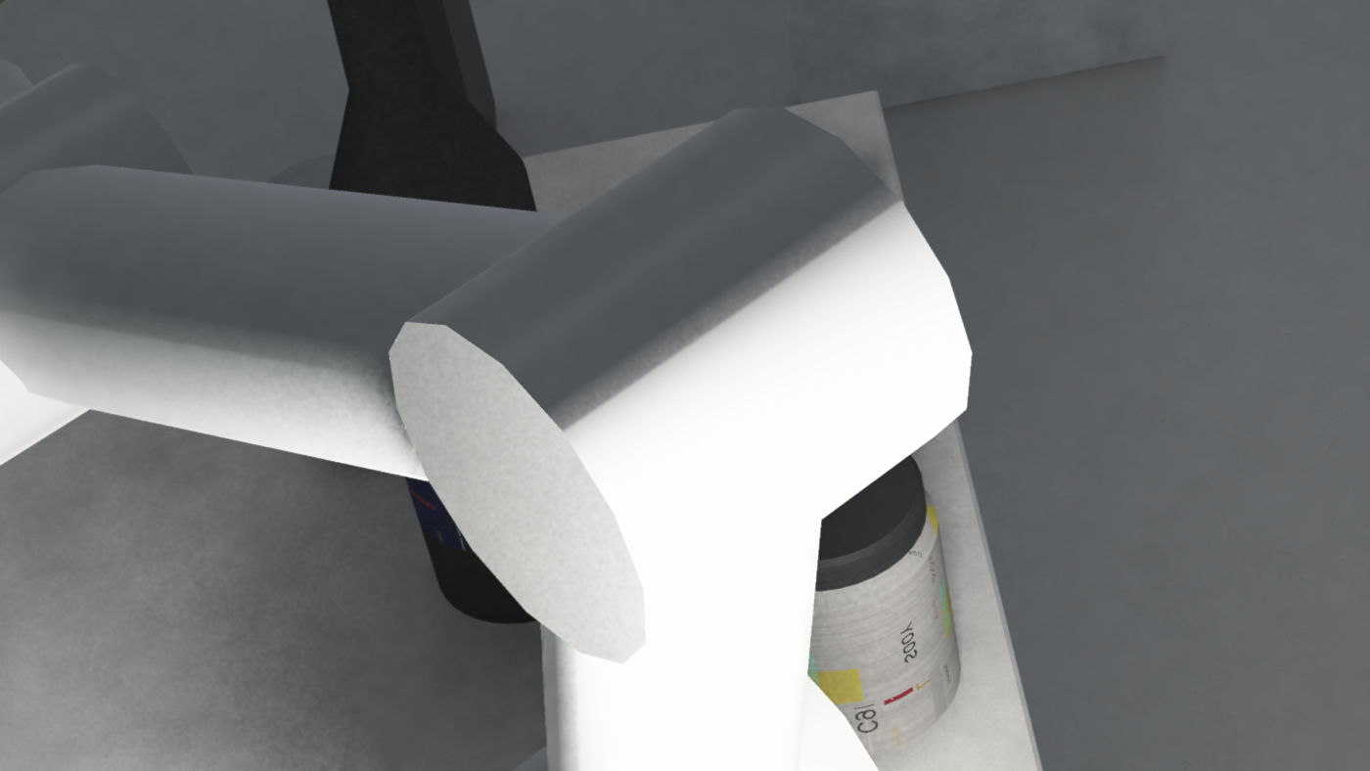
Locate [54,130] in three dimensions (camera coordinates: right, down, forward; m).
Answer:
(-0.185, -0.075, 0.863)

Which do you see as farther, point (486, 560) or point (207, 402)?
point (207, 402)

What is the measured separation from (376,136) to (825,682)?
25.1 centimetres

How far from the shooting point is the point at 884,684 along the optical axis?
105.1 centimetres

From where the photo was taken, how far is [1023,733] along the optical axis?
107.6 cm

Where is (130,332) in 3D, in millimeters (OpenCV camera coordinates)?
(-148, -14, 785)

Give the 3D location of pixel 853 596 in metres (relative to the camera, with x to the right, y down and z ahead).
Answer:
(0.059, 0.074, 1.024)

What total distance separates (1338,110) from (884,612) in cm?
194.0

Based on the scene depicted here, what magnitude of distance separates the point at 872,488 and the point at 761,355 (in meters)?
0.398

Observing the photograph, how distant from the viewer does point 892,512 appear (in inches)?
40.43

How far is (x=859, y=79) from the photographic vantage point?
2.950 meters

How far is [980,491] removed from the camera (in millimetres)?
2533

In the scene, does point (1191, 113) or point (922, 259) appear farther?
point (1191, 113)

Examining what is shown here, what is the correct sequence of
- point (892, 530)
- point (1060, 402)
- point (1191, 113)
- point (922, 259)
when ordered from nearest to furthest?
point (922, 259), point (892, 530), point (1060, 402), point (1191, 113)

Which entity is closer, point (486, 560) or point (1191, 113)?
point (486, 560)

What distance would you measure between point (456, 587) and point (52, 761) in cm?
17.2

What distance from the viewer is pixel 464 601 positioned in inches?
45.92

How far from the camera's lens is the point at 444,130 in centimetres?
103.6

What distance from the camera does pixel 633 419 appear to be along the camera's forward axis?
63.0 cm

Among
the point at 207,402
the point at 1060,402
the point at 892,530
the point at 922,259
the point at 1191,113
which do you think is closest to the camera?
the point at 922,259

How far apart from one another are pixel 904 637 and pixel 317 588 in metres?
0.277

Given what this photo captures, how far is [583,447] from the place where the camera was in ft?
2.050

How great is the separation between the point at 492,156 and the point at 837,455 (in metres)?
0.417
